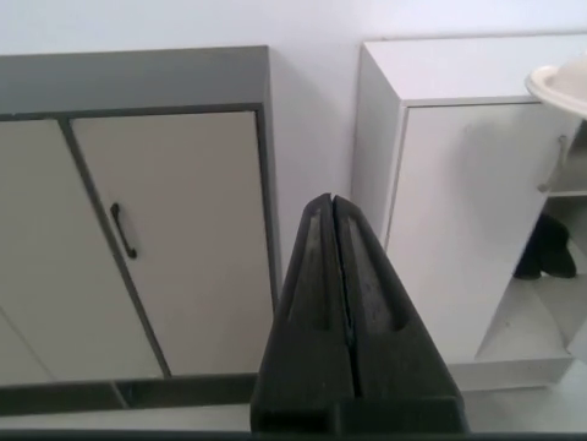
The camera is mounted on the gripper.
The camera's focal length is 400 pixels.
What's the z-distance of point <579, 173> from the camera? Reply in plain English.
The range from the camera to point <579, 173> is 72.9 cm.
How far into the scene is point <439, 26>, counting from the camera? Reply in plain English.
Relative to the camera, point <439, 26> sits at a depth of 70.9 cm.
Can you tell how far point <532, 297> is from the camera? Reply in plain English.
Measured from the camera, point <532, 297> is 101.0 cm away.
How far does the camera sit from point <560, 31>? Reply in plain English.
Point <560, 31> sits 71.5 cm from the camera.
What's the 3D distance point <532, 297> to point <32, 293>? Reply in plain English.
The distance from point <532, 297> to point <32, 293> is 112.9 cm.
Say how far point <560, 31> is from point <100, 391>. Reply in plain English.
The distance from point <560, 31> to point <100, 391> is 123.6 cm.
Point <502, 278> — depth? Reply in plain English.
Point <502, 278> sits 72.0 cm from the camera.
